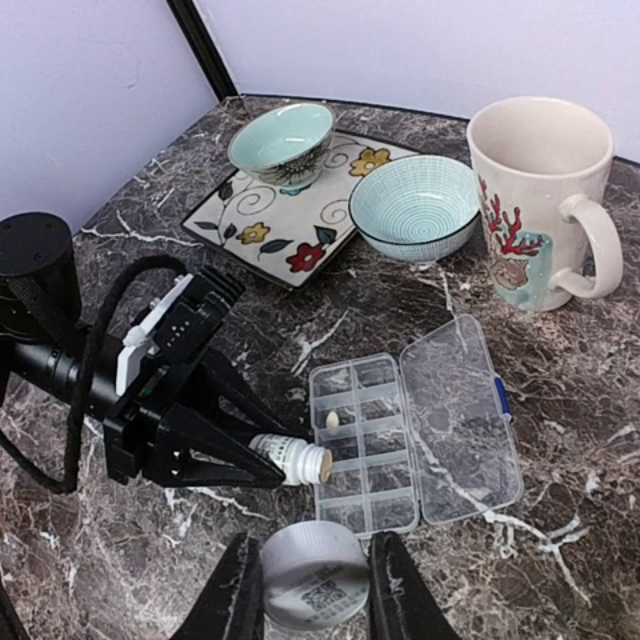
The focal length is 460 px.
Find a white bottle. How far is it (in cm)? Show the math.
Position in the image: (306, 463)
Edges: (261, 455), (329, 469)
Apparent size = sqrt((329 - 261)^2 + (469 - 455)^2) = 69 px
Real size: about 4.2 cm
Depth = focal length * real size / apparent size = 460 * 4.2 / 69 = 28.0 cm
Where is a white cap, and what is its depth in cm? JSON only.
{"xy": [315, 560], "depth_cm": 8.3}
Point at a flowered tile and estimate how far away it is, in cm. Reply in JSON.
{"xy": [286, 232], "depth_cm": 44.9}
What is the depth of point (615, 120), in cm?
37.5
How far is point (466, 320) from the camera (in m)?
0.34
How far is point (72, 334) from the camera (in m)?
0.25
